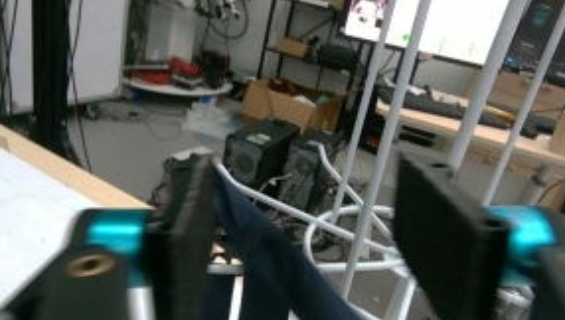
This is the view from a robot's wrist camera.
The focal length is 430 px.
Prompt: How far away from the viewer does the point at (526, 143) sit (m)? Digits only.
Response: 1.349

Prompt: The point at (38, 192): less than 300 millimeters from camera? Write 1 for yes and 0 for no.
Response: 0

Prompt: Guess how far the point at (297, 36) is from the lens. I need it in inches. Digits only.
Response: 130.9

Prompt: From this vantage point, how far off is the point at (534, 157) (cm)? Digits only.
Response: 127.3

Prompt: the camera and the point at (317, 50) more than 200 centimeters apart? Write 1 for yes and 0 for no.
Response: 1

